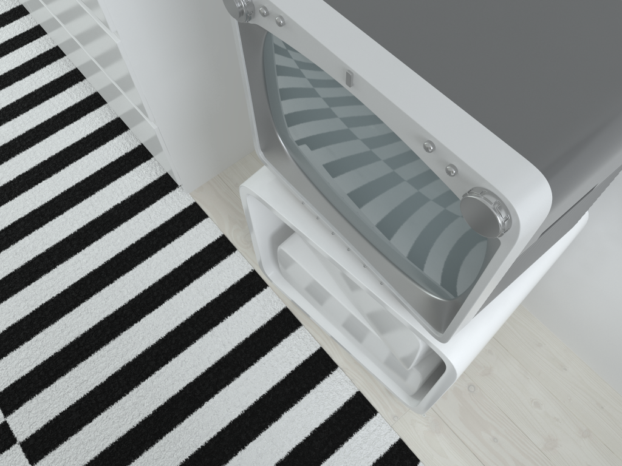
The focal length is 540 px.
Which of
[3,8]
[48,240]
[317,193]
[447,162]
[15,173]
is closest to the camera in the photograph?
[447,162]

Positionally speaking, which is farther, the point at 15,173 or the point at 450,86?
the point at 15,173

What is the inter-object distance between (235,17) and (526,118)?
32cm

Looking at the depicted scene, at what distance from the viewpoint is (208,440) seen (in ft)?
3.74

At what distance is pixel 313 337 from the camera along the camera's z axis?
1.24m

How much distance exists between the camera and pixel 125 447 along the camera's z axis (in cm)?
114

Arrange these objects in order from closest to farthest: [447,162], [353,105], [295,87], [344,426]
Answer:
[447,162], [353,105], [295,87], [344,426]

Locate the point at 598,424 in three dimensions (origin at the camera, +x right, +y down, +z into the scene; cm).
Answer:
(61, 41, 114)

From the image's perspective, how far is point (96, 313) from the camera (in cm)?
128

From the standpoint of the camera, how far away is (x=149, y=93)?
3.62 feet

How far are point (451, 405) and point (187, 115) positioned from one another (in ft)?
2.85

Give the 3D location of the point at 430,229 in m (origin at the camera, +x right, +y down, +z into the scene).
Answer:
(0.13, 0.00, 0.58)

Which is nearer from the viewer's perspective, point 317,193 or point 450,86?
point 450,86

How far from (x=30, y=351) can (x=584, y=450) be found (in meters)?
1.23

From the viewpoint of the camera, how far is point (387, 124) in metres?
0.50

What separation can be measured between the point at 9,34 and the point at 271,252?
126 cm

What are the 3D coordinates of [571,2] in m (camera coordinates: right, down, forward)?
(0.25, -0.22, 0.52)

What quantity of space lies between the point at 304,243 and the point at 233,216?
0.39 meters

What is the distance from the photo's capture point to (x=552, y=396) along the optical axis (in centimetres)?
117

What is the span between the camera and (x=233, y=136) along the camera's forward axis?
1.39m

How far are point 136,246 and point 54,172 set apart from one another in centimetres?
35

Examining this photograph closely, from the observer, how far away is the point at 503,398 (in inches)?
46.0

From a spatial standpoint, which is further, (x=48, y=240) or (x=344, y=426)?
(x=48, y=240)
